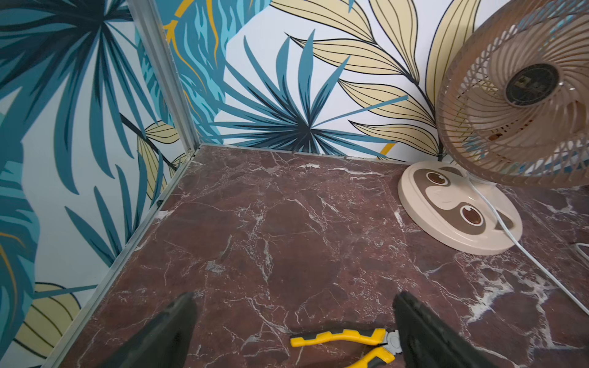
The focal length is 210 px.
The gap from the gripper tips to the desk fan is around 0.357 metres.
